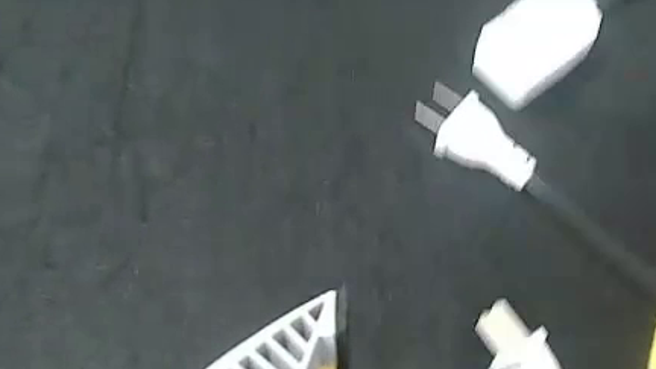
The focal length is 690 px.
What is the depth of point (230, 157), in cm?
26.8
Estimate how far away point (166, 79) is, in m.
0.28
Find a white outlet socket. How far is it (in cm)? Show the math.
Pixel: (535, 44)
Edge pixels: (505, 7), (570, 70)
Size in pixels = sqrt((570 - 505)^2 + (70 - 7)^2) = 91 px
Physical size ≈ 3.8 cm
Distance from the camera = focal length * physical size / size in pixels = 690 * 3.8 / 91 = 28.8 cm
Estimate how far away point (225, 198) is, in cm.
26.2
